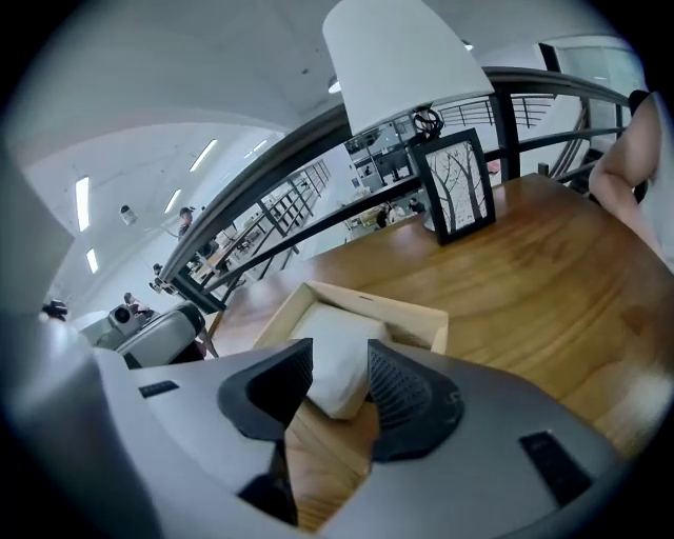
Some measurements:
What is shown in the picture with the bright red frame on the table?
The frame is black, not red, and its picture shows bare trees.
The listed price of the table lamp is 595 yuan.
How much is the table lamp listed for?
The table lamp is listed at 595 yuan.
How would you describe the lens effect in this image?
Strong fisheye distortion with dark corners
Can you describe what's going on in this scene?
A gripper with two black fingers is positioned around a pale object in an open box on a wooden table. A lamp with a white shade and a framed picture stand near a dark railing. Beyond the railing is a large, bright indoor space with people and shelving.
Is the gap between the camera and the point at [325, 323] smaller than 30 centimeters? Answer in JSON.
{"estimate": true}
